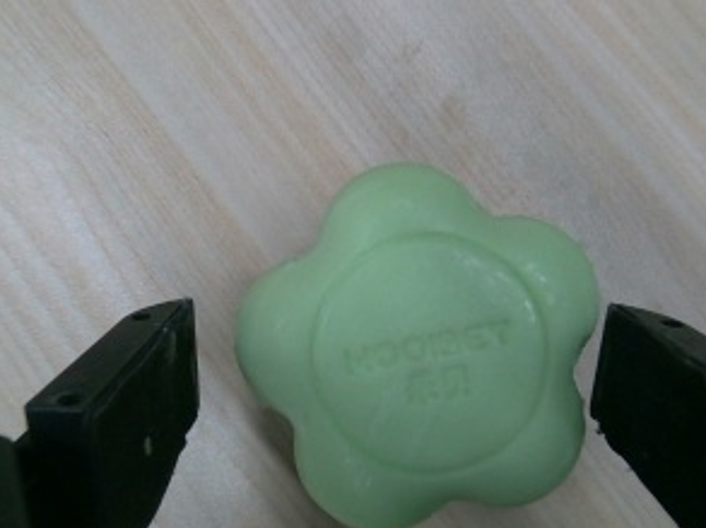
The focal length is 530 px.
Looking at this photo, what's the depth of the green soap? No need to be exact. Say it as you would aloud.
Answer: Three inches
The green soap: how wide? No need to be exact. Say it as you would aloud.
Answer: Two inches
